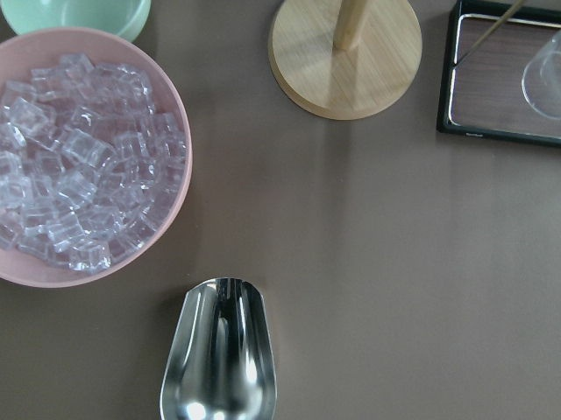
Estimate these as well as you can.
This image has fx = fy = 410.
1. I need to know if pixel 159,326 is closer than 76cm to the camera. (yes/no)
Yes.
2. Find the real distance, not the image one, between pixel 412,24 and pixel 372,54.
5.1cm.
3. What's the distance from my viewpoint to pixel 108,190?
34.2cm.
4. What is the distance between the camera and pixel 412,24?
39.6cm.
